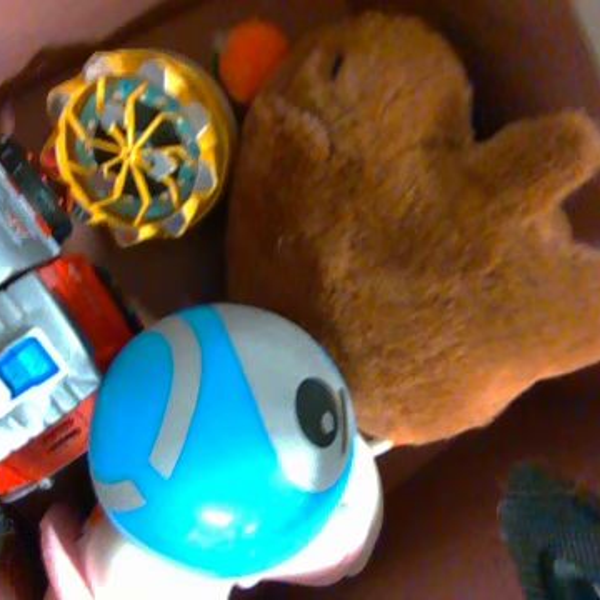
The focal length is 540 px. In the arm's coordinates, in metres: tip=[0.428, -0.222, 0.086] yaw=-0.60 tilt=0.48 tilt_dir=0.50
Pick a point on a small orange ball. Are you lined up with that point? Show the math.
Small orange ball: at (257, 42)
Where the gripper would land: (243, 478)
Gap right in the image ≈ 0.016 m
Gap up in the image ≈ 0.111 m
Image right, in the arm's axes = (cos(yaw), sin(yaw)) = (cos(-0.60), sin(-0.60)) = (0.825, -0.565)
Image up, in the arm's axes = (-sin(yaw), cos(yaw)) = (0.565, 0.825)
Move = gap right × image right + gap up × image up = 0.016 × (0.825, -0.565) + 0.111 × (0.565, 0.825) = (0.076, 0.083) m
Target = tip + move = (0.428, -0.222) + (0.076, 0.083) = (0.504, -0.139) m
Length of the move = √(0.076² + 0.083²) = 0.113 m
Lined up (within 0.02 m)? 0.113 ≥ 0.02, so no
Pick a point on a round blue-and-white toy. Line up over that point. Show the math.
Round blue-and-white toy: at (224, 434)
Where the gripper would land: (243, 478)
Gap right in the image ≈ -0.003 m
Gap up in the image ≈ 0.009 m
Image right, in the arm's axes = (cos(yaw), sin(yaw)) = (cos(-0.60), sin(-0.60)) = (0.825, -0.565)
Image up, in the arm's axes = (-sin(yaw), cos(yaw)) = (0.565, 0.825)
Move = gap right × image right + gap up × image up = -0.003 × (0.825, -0.565) + 0.009 × (0.565, 0.825) = (0.003, 0.009) m
Target = tip + move = (0.428, -0.222) + (0.003, 0.009) = (0.431, -0.213) m
Length of the move = √(0.003² + 0.009²) = 0.009 m
Already lined up (within 0.02 m)? 0.009 < 0.02, so yes
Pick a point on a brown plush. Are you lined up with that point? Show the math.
Brown plush: at (400, 244)
Where the gripper would land: (243, 478)
Gap right in the image ≈ 0.042 m
Gap up in the image ≈ 0.047 m
Image right, in the arm's axes = (cos(yaw), sin(yaw)) = (cos(-0.60), sin(-0.60)) = (0.825, -0.565)
Image up, in the arm's axes = (-sin(yaw), cos(yaw)) = (0.565, 0.825)
Move = gap right × image right + gap up × image up = 0.042 × (0.825, -0.565) + 0.047 × (0.565, 0.825) = (0.061, 0.015) m
Target = tip + move = (0.428, -0.222) + (0.061, 0.015) = (0.489, -0.207) m
Length of the move = √(0.061² + 0.015²) = 0.063 m
Lined up (within 0.02 m)? 0.063 ≥ 0.02, so no
